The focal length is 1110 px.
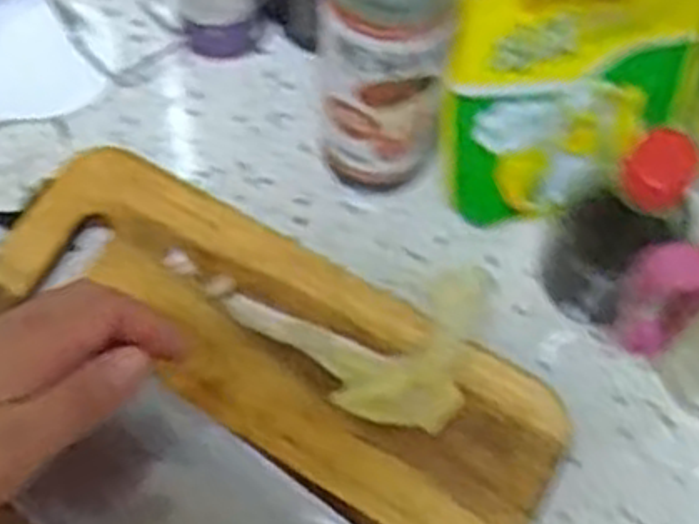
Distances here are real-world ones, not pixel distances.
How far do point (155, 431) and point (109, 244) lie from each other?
11.1 centimetres

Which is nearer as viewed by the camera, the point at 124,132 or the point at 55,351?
the point at 55,351

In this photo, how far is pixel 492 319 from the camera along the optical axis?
593 millimetres

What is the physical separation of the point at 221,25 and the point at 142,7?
0.063 metres

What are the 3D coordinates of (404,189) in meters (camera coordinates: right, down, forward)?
(0.031, -0.041, 0.618)

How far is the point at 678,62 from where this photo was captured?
1.884 feet

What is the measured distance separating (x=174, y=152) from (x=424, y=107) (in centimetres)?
16.7

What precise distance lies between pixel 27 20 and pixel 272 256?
0.683ft

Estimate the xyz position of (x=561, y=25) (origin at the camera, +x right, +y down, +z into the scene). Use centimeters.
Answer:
(10.3, -11.5, 53.9)

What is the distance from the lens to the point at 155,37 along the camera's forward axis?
639mm

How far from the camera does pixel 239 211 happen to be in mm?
607

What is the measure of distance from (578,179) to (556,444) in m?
0.139

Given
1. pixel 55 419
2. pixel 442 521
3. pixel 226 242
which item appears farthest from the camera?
pixel 226 242

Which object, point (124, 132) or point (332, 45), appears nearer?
point (332, 45)

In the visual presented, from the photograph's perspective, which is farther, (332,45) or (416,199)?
(416,199)

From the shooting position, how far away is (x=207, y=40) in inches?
25.15

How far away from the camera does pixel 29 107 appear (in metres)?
0.623

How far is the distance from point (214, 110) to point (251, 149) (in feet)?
0.106

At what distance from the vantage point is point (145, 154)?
625mm

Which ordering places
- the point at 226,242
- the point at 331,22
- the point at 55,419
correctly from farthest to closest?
the point at 226,242
the point at 331,22
the point at 55,419

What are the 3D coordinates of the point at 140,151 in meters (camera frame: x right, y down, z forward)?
(-0.119, -0.063, 0.627)

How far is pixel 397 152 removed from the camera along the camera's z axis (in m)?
0.572

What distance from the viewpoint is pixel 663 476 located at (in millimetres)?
570
